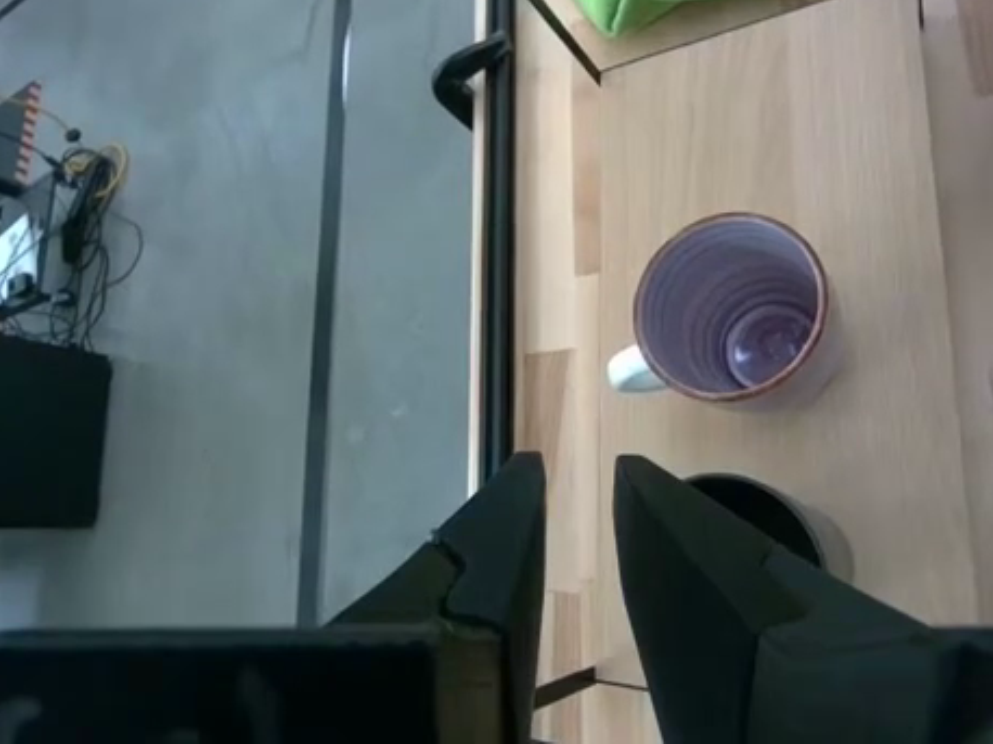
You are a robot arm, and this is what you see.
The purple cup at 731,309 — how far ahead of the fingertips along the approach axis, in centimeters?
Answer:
27.5 centimeters
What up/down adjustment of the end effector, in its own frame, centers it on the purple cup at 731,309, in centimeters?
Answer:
4.9 centimeters down
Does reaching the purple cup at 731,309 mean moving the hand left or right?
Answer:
right
